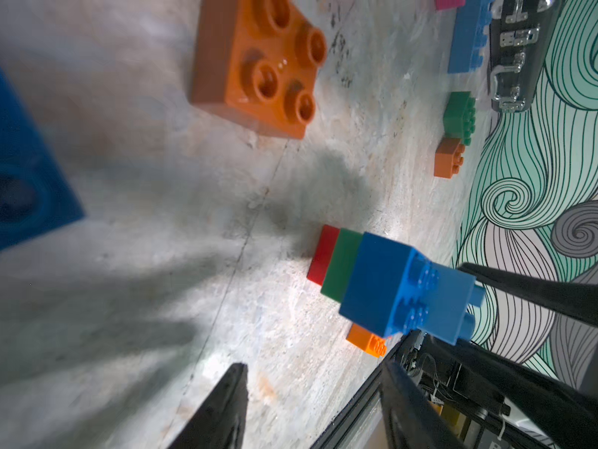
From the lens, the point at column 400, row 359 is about 40.7 centimetres away.
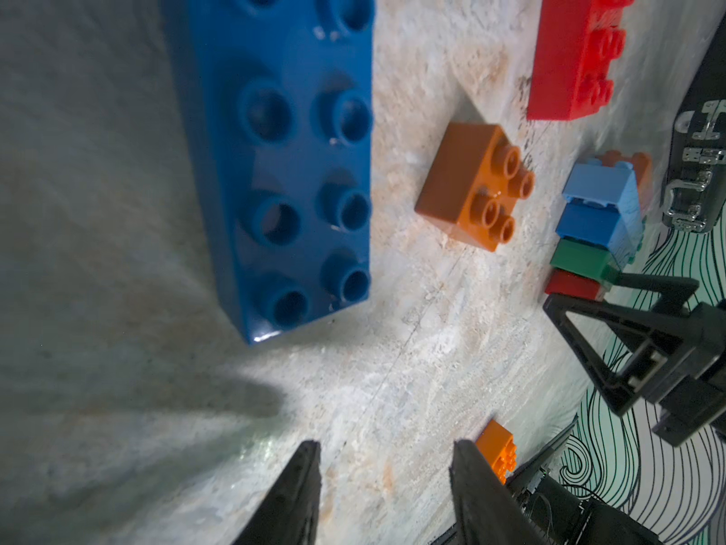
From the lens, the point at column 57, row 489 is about 6.9 centimetres away.
